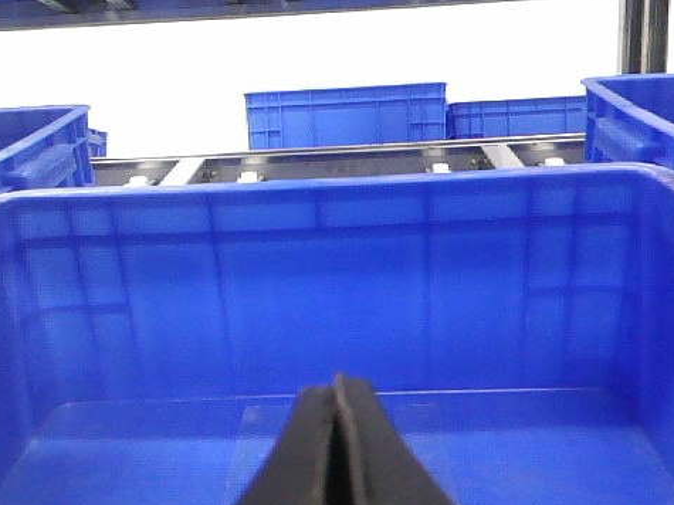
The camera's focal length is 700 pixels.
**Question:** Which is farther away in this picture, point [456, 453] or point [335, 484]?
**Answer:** point [456, 453]

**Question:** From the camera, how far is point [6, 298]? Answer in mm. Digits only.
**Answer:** 446

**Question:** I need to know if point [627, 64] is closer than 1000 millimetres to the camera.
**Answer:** No

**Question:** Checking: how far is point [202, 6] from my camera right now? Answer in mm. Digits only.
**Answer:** 2013

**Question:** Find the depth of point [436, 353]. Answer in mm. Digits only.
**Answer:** 485

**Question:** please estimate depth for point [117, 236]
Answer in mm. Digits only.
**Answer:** 456

